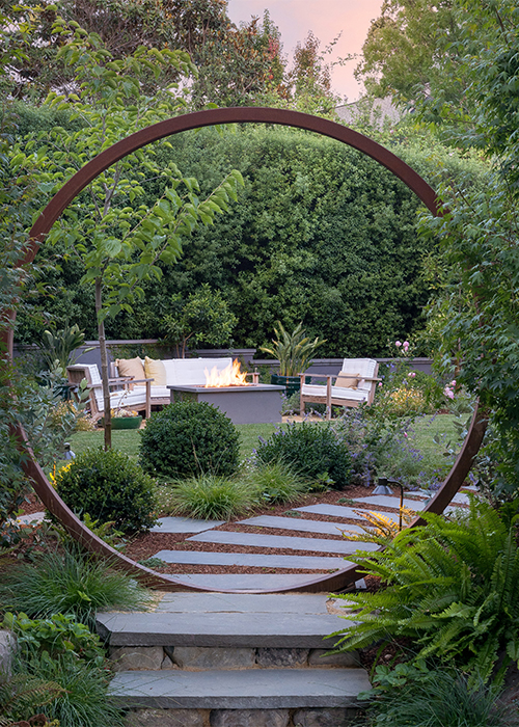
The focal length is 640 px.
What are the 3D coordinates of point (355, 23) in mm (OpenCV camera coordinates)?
(2889, -10230, 19328)

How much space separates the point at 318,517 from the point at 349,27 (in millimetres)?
18480

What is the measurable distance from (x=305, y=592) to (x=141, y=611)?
826mm

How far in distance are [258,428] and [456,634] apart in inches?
250

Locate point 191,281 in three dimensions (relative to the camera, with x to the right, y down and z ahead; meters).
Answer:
(-1.27, -1.52, 11.98)

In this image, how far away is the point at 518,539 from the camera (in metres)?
2.86

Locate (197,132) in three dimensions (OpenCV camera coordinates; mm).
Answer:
(-1175, -4394, 12219)

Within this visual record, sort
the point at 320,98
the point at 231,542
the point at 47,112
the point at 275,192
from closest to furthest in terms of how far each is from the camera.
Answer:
the point at 231,542 → the point at 47,112 → the point at 275,192 → the point at 320,98

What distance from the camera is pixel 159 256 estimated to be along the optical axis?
4.50 meters

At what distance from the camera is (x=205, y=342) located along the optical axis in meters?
12.1

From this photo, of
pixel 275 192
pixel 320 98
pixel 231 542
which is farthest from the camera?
pixel 320 98

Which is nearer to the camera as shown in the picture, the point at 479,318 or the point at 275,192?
the point at 479,318

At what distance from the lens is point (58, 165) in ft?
16.6

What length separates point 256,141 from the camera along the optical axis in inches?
492

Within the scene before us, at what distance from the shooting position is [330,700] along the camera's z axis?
2307 mm

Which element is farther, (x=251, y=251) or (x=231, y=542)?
(x=251, y=251)

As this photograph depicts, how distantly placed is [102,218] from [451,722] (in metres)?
3.84

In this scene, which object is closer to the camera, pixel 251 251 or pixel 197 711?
pixel 197 711

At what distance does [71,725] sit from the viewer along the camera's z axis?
2.12 m

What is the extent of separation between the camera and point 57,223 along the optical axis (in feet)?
14.7

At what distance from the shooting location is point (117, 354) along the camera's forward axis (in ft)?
36.2

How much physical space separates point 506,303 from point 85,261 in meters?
3.09

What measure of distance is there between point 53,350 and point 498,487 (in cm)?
808
